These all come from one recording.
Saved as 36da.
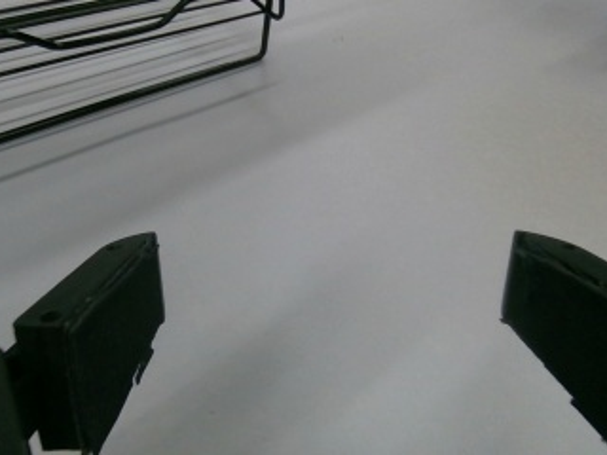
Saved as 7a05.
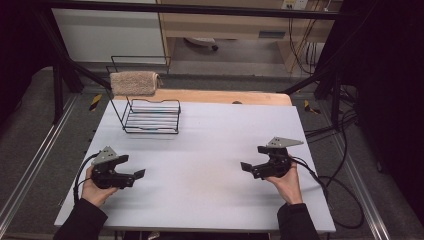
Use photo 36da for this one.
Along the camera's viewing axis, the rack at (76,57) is 238 mm out.
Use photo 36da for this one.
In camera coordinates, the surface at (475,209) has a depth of 206 mm.
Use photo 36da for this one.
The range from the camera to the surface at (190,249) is 168 mm.
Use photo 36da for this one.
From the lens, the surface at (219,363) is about 141 mm away.
